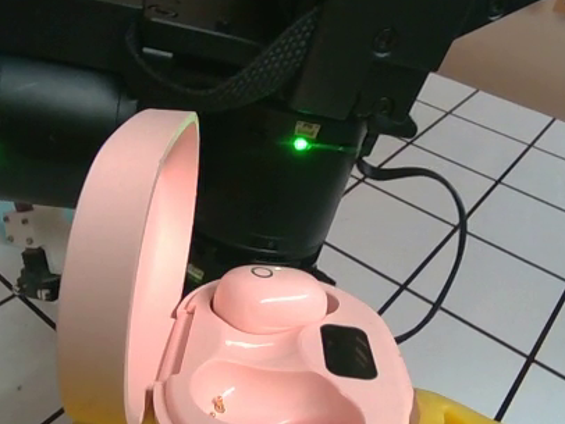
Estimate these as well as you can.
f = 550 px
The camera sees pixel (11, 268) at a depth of 0.397 m.
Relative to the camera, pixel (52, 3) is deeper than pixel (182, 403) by 0.054 m.
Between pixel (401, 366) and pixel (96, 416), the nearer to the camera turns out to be pixel (96, 416).
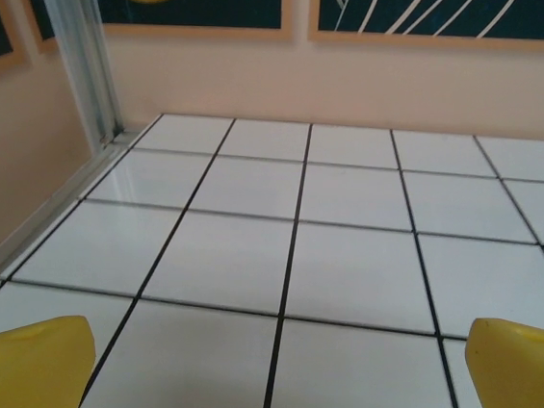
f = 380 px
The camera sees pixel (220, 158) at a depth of 0.417 m.
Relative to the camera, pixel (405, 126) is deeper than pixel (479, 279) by 0.202 m.
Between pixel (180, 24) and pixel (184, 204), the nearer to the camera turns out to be pixel (184, 204).
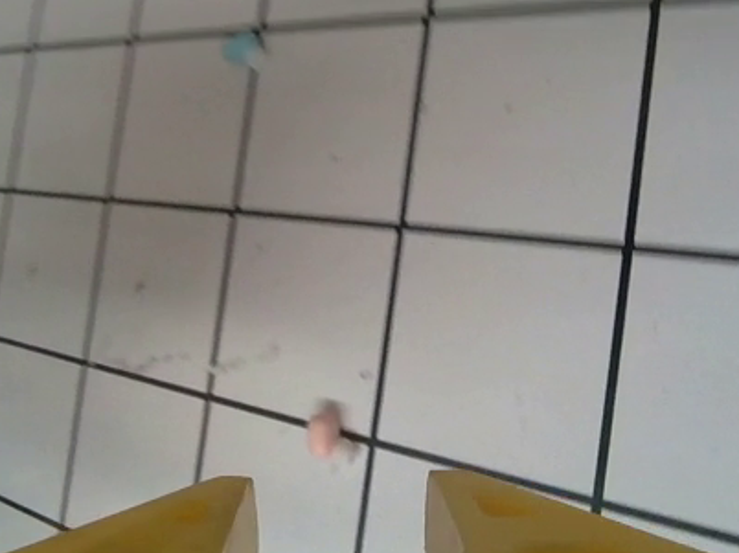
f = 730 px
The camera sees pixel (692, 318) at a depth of 0.280 m.
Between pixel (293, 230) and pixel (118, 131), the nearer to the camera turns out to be pixel (293, 230).
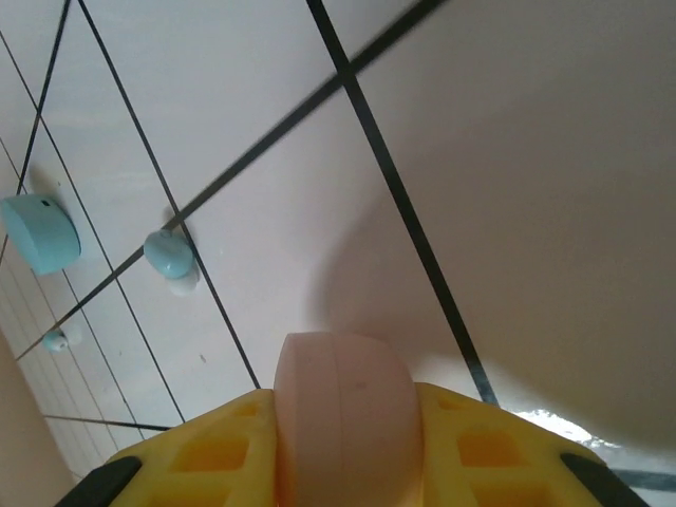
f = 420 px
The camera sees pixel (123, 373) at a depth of 0.291 m.
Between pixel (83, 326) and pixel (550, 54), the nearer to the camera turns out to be pixel (550, 54).
